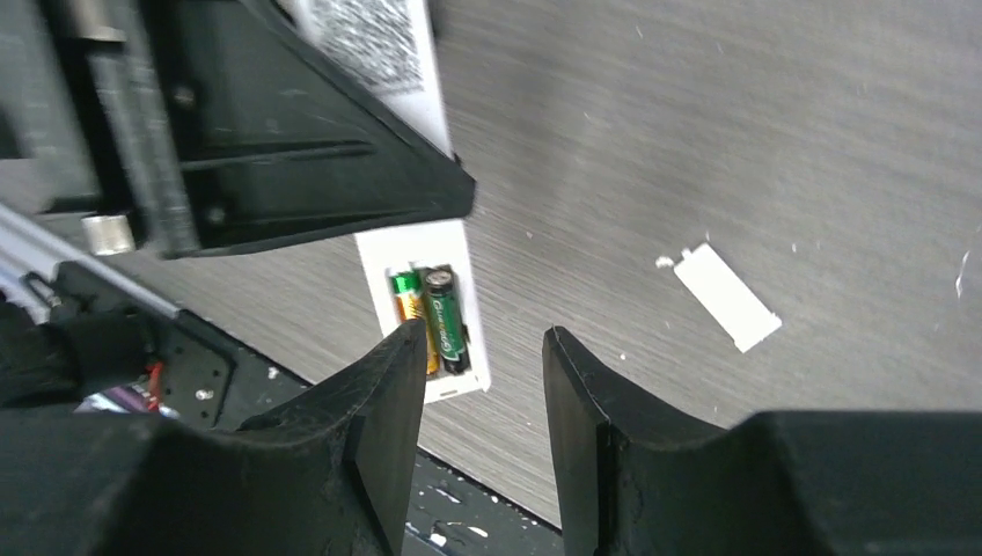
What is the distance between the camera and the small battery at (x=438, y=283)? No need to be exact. approximately 17 centimeters
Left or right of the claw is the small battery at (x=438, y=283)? left
